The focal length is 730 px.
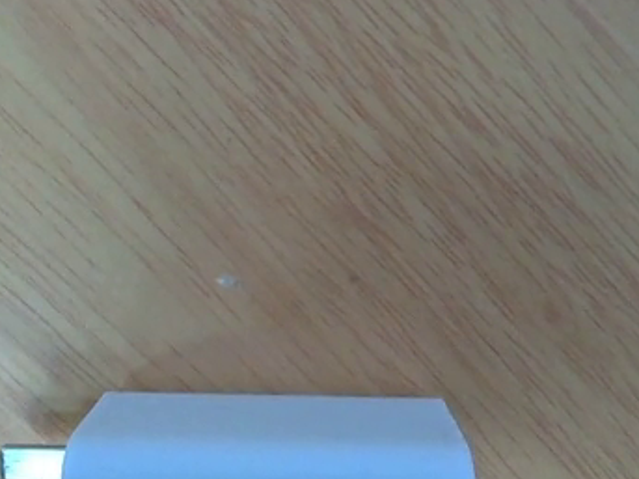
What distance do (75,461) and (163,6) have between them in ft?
0.208

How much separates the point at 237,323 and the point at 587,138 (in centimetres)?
5.7

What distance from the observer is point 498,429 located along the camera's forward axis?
0.113m

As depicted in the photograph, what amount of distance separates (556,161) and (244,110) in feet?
0.149

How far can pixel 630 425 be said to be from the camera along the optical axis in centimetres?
11.3

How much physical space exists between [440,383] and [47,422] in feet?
0.202

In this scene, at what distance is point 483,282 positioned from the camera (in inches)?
4.34

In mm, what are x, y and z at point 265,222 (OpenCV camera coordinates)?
(-8, -2, 108)

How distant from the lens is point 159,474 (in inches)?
3.30

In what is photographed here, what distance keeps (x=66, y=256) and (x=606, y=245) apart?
0.080 metres

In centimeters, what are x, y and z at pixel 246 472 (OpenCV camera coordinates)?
(-0.9, 2.8, 8.5)

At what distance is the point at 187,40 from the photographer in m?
0.105

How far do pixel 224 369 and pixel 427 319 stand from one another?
32 millimetres

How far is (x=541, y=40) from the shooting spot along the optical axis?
0.350 feet

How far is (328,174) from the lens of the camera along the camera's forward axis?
10.8 centimetres

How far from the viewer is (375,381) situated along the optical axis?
11.1cm

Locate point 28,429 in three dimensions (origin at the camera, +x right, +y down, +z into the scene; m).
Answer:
(-0.046, 0.030, 0.110)

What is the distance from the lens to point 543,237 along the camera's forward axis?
0.360 feet
